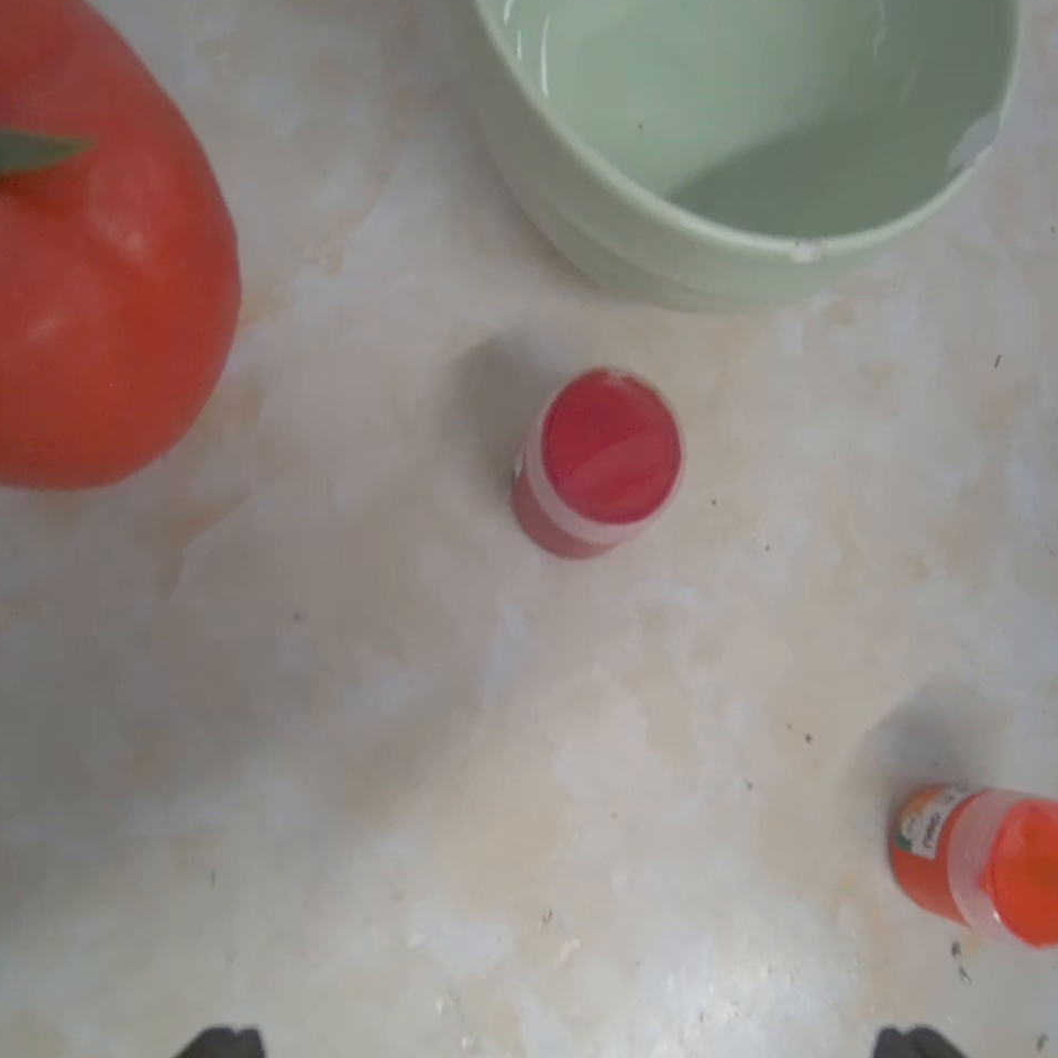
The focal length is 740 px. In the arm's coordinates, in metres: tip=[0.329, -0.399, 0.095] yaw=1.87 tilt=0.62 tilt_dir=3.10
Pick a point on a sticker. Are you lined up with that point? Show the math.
Sticker: pixel (921, 827)
Where the gripper would land if it went straight down: (464, 897)
Gap right in the picture ≈ 0.112 m
Gap up in the picture ≈ 0.014 m
Picture right, in the arm's axes = (cos(yaw), sin(yaw)) = (cos(1.87), sin(1.87)) = (-0.295, 0.956)
Picture up, in the arm's axes = (-sin(yaw), cos(yaw)) = (-0.956, -0.295)
Move = gap right × picture right + gap up × picture up = 0.112 × (-0.295, 0.956) + 0.014 × (-0.956, -0.295) = (-0.046, 0.103) m
New position = tip + move = (0.329, -0.399) + (-0.046, 0.103) = (0.283, -0.296) m
Distance to move = √((-0.046)² + 0.103²) = 0.113 m
Lined up (within 0.02 m)? 0.113 ≥ 0.02, so no
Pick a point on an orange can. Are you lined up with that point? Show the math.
Orange can: pixel (994, 855)
Where the gripper would land if it went straight down: (464, 897)
Gap right in the picture ≈ 0.114 m
Gap up in the picture ≈ 0.010 m
Picture right, in the arm's axes = (cos(yaw), sin(yaw)) = (cos(1.87), sin(1.87)) = (-0.295, 0.956)
Picture up, in the arm's axes = (-sin(yaw), cos(yaw)) = (-0.956, -0.295)
Move = gap right × picture right + gap up × picture up = 0.114 × (-0.295, 0.956) + 0.010 × (-0.956, -0.295) = (-0.043, 0.106) m
New position = tip + move = (0.329, -0.399) + (-0.043, 0.106) = (0.286, -0.293) m
Distance to move = √((-0.043)² + 0.106²) = 0.114 m
Lined up (within 0.02 m)? 0.114 ≥ 0.02, so no
